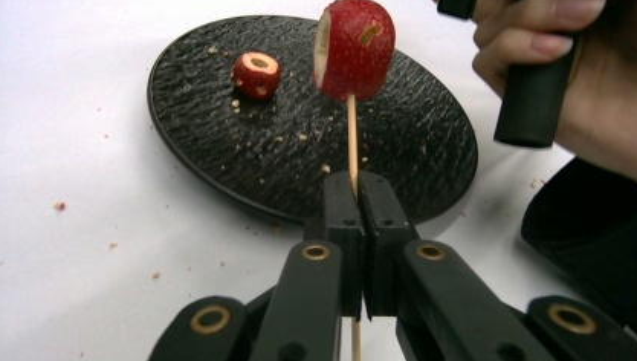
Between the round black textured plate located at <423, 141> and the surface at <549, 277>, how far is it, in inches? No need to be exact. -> 4 in
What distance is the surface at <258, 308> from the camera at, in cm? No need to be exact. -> 7 cm
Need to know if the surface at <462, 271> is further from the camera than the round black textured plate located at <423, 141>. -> no
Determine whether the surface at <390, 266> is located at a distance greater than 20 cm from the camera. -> no
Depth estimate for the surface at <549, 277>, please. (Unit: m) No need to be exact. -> 0.19 m
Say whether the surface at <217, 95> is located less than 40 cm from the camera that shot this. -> yes
